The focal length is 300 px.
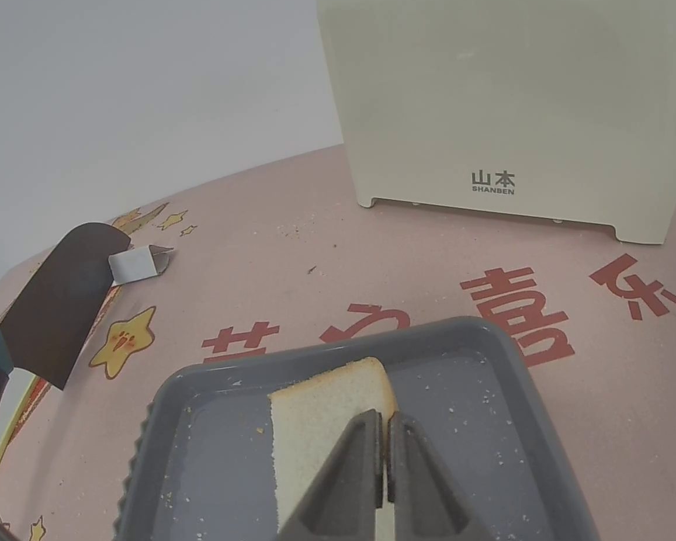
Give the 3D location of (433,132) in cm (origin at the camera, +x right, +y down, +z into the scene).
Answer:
(5.4, -8.1, 16.2)

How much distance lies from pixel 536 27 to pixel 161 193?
1.683 feet

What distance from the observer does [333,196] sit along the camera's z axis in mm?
273

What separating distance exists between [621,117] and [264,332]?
0.694 ft

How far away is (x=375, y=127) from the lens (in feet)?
0.604

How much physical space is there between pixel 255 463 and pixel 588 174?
0.203 meters

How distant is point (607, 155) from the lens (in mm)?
111

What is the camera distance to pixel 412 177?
7.53 inches

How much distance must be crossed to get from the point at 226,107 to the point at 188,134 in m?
0.071

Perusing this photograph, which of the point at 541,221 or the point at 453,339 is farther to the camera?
the point at 541,221

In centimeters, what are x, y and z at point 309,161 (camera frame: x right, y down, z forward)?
(-3.8, -13.8, 37.9)

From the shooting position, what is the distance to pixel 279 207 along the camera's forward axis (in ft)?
0.946

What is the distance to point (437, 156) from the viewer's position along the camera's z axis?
17.1cm

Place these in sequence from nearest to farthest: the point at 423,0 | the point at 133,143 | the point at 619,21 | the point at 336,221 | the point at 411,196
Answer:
the point at 619,21 → the point at 423,0 → the point at 411,196 → the point at 336,221 → the point at 133,143

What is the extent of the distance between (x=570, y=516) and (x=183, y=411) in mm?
154

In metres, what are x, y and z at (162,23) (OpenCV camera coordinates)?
(-0.241, -0.313, 0.306)

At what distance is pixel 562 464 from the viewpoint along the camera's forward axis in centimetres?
6.5

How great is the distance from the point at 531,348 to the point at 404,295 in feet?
0.220

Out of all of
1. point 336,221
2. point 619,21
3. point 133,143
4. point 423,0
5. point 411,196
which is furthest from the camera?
point 133,143

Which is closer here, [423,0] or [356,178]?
[423,0]

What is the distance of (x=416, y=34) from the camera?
131 millimetres

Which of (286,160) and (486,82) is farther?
(286,160)

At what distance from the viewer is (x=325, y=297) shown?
170mm
